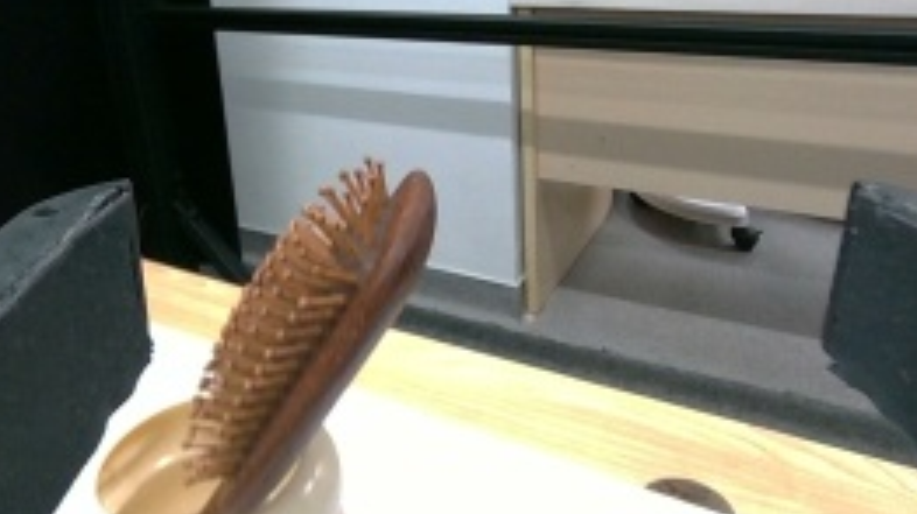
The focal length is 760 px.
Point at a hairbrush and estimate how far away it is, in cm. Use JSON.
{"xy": [327, 291], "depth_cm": 21.9}
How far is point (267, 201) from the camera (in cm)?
187.5
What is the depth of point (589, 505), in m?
0.376
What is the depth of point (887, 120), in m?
1.203
